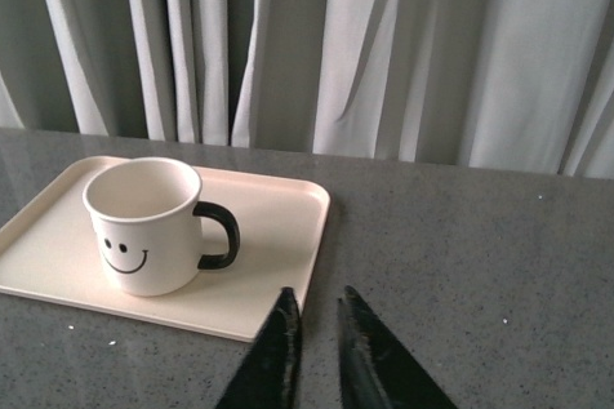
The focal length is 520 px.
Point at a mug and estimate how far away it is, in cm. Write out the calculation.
Position in the image: (142, 203)
Edges: (143, 157), (182, 286)
Size in pixels = √((182 − 143)² + (286 − 157)²) = 135 px
Real size ≈ 11.7 cm
Distance = focal length × real size / size in pixels = 520 × 11.7 / 135 = 45.1 cm
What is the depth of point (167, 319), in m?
0.399
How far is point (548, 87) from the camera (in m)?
0.530
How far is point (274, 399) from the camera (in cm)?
6.8
